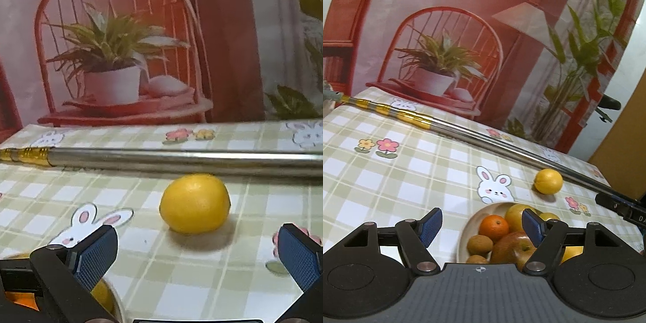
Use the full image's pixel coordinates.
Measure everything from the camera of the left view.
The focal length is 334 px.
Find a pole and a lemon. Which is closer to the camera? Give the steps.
Pole: at (258, 160), depth ≈ 35.0 cm
Lemon: at (194, 210), depth ≈ 27.5 cm
Comparison: 27.5 < 35.0
Closer: lemon
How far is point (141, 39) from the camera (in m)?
0.677
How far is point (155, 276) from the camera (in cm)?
26.1
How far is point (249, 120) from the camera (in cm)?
72.4
